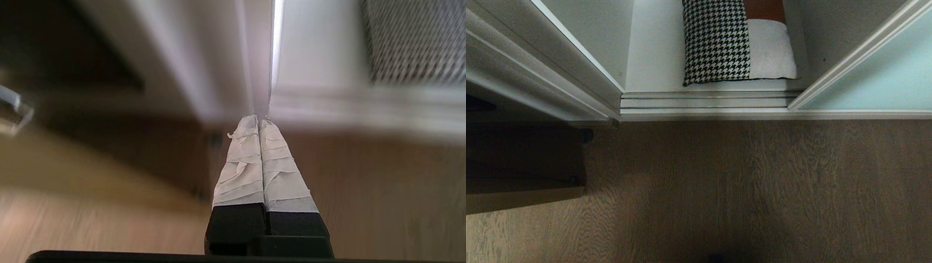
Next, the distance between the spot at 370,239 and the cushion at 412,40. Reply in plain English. I get 53.2 cm.
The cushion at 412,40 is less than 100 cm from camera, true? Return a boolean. True
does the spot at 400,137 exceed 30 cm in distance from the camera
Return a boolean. True
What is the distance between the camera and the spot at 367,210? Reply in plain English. It's 64.8 cm away.
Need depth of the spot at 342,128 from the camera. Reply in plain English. Its depth is about 70.1 cm.
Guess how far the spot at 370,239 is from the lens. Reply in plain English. Maybe 62.1 cm.
